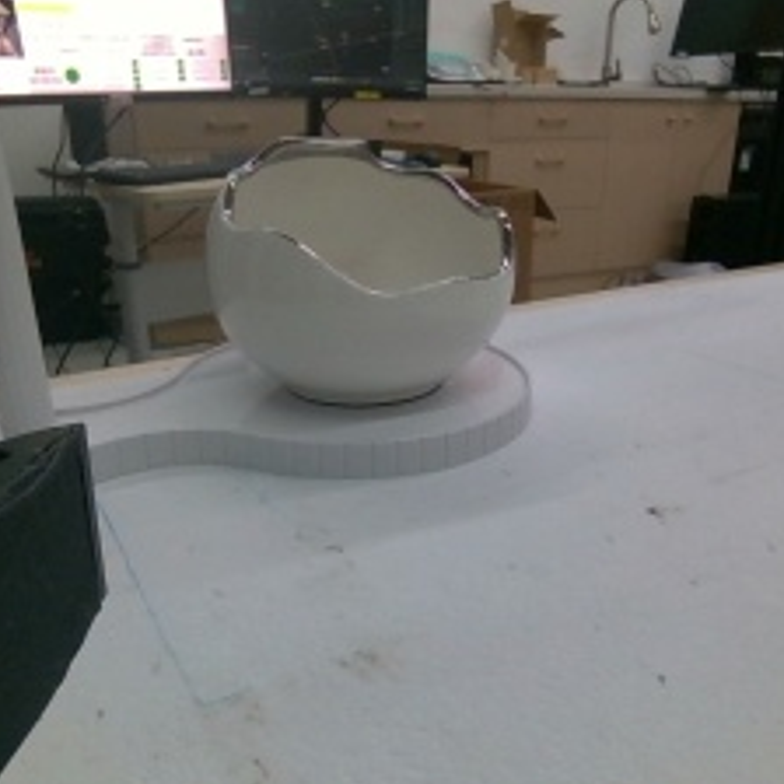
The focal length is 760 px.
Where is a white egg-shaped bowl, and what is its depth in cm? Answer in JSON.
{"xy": [355, 250], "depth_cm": 37.4}
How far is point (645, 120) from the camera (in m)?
3.145
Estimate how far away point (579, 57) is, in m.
3.152
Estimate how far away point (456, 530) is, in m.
0.261
